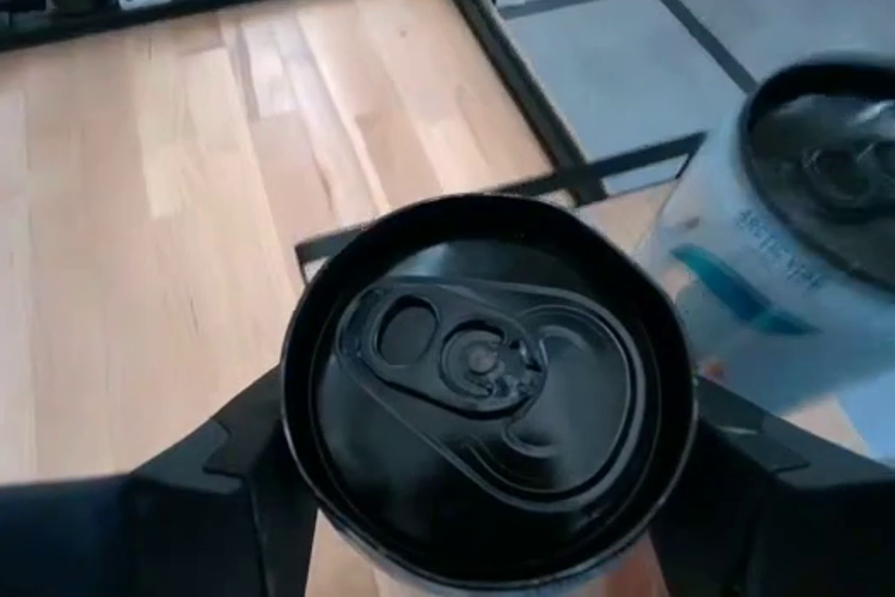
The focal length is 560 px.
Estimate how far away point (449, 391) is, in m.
0.084
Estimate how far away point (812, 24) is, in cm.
187.3
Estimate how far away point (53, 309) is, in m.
0.409
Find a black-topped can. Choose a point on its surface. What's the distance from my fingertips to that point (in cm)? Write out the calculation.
Where the fingertips would meet: pixel (469, 385), depth ≈ 10.9 cm
Black-topped can: pixel (490, 403), depth ≈ 8.3 cm
Forward = object depth - fingertip depth = 8.3 - 10.9 = -2.6 cm
Right of the fingertips ≈ 0.1 cm
Down from the fingertips ≈ -0.2 cm
Distance = sqrt(forward^2 + right^2 + down^2) = sqrt((-2.6)^2 + 0.1^2 + (-0.2)^2) = 2.6 cm
